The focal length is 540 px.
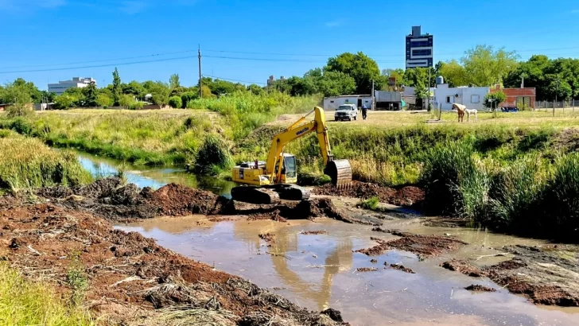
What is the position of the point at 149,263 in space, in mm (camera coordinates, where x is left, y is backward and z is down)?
(3073, -11820, 2202)

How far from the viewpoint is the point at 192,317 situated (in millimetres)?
8094

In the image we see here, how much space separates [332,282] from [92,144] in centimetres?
4045

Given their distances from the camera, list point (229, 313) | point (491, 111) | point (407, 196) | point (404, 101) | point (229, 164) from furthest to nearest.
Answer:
point (404, 101) → point (491, 111) → point (229, 164) → point (407, 196) → point (229, 313)

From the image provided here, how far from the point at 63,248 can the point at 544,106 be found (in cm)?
6691

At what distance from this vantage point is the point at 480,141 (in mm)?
27234

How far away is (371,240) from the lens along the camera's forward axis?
1639 cm

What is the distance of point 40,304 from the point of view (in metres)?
7.11

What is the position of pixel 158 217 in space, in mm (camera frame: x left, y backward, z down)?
(4823, -19906, 2008)

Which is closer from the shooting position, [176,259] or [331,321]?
[331,321]

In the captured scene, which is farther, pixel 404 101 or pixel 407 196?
pixel 404 101

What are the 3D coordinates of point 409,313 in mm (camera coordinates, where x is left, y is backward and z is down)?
(-2331, -10445, 2915)

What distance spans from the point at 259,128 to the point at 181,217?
72.5 ft

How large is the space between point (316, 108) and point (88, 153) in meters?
32.6

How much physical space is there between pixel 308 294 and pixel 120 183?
46.5 feet

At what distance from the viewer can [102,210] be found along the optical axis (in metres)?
19.9

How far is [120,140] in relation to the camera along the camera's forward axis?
47938 mm

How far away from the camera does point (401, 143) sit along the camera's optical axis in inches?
1188

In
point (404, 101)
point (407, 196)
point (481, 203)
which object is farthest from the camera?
point (404, 101)

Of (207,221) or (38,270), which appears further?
(207,221)

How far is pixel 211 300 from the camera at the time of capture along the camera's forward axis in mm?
8891

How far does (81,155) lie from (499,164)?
33882 mm

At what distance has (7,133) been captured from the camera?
160ft
